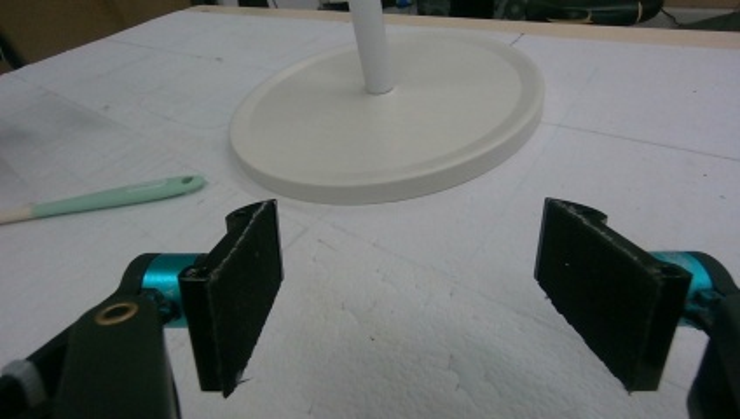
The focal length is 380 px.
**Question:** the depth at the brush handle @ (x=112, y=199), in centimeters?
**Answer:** 22.2 centimeters

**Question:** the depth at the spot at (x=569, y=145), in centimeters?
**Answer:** 19.7 centimeters

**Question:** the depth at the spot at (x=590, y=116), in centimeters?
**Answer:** 21.4 centimeters

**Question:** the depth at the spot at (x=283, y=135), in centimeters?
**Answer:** 23.2 centimeters

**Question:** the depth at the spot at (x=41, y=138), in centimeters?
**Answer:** 32.3 centimeters

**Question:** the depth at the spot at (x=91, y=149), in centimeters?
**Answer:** 29.0 centimeters

